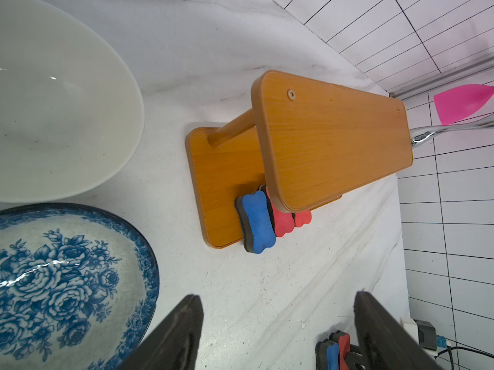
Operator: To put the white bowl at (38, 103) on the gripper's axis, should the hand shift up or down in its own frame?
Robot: up
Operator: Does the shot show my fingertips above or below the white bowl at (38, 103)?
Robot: below
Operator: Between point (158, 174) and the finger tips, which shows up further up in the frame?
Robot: point (158, 174)
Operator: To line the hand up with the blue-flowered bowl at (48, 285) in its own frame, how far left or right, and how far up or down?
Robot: left: 163 mm and down: 47 mm
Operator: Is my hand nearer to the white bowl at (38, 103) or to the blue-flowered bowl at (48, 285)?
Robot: the blue-flowered bowl
